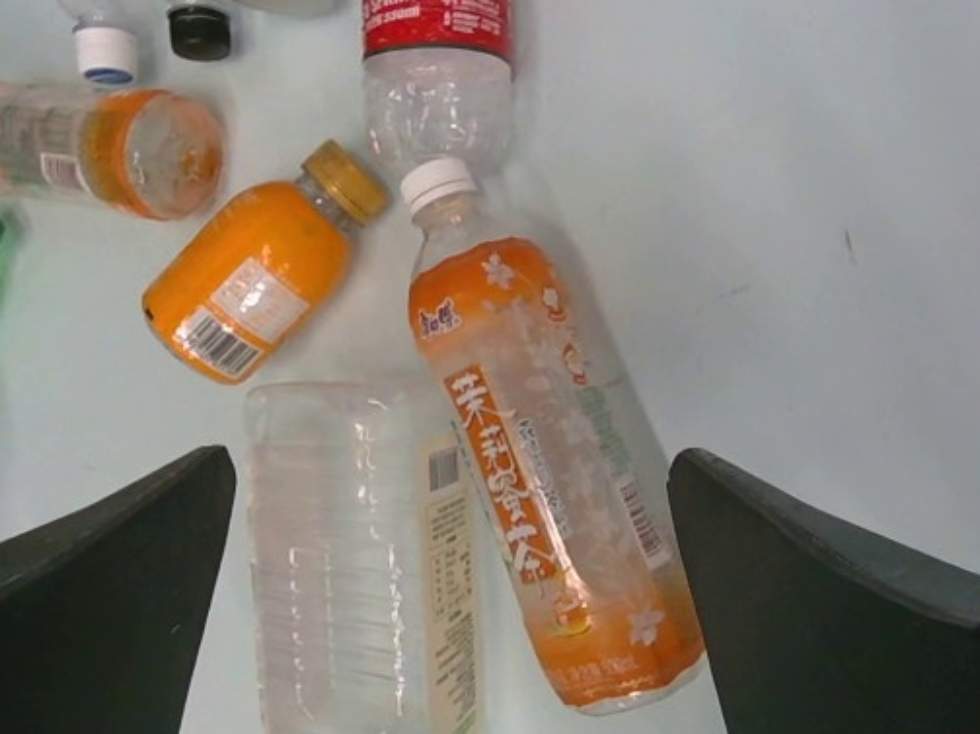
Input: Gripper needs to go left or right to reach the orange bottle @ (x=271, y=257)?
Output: Left
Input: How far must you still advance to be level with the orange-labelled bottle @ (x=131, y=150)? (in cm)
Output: 22.7 centimetres
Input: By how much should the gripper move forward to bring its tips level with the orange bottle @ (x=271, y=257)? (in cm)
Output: 16.5 centimetres
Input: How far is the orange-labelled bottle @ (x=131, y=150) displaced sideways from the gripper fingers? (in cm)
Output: 15.2 centimetres left
